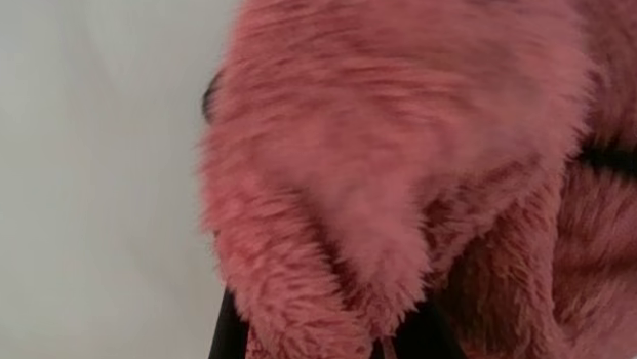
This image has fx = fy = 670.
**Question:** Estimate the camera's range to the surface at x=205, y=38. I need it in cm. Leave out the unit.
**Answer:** 16

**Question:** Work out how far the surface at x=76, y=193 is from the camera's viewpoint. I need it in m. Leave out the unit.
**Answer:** 0.17

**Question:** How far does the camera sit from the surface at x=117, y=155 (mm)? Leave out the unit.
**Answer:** 168

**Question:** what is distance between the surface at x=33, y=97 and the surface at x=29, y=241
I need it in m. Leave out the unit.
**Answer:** 0.04

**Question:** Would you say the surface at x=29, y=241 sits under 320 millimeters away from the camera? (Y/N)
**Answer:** Y

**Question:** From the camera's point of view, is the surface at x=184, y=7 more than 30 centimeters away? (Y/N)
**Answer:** N

